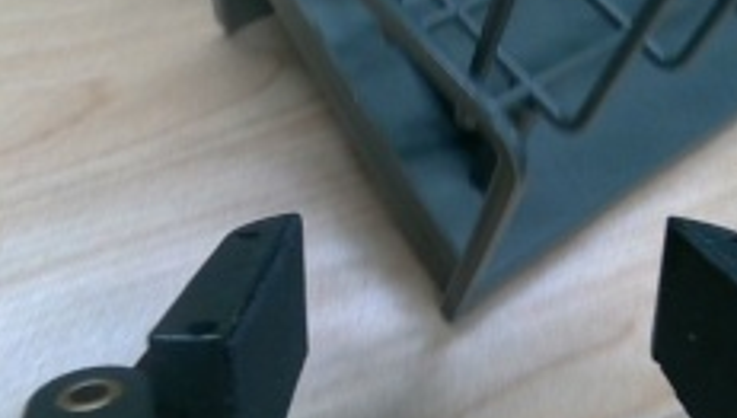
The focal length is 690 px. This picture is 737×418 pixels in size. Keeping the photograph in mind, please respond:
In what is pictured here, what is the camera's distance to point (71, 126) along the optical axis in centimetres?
15.8

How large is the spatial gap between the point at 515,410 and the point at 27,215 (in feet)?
0.352

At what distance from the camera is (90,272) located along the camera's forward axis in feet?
0.464

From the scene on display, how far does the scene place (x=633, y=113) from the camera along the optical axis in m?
0.159

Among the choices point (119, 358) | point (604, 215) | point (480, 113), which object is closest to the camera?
point (480, 113)

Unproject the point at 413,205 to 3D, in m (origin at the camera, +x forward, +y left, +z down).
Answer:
(0.137, -0.009, -0.001)

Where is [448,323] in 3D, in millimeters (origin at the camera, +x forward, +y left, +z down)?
(144, -17, 24)

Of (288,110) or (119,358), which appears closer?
(119,358)

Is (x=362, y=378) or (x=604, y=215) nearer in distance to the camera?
(x=362, y=378)

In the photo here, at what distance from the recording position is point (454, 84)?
0.313ft

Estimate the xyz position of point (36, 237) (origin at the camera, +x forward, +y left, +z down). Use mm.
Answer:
(144, 67, 6)

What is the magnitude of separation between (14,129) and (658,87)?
148 mm

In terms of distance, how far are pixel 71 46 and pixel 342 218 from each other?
77mm

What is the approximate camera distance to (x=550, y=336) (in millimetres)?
145

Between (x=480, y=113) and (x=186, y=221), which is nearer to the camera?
(x=480, y=113)

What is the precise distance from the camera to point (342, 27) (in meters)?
0.136

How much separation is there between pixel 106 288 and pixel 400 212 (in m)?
0.061

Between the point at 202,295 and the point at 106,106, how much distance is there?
9.8 centimetres

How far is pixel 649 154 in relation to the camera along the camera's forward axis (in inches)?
6.15

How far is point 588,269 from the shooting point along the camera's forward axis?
0.154 meters

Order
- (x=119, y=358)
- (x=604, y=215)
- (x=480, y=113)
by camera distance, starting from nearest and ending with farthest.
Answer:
1. (x=480, y=113)
2. (x=119, y=358)
3. (x=604, y=215)

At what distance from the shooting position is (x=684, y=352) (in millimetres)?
89

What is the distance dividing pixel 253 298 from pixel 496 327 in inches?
3.11
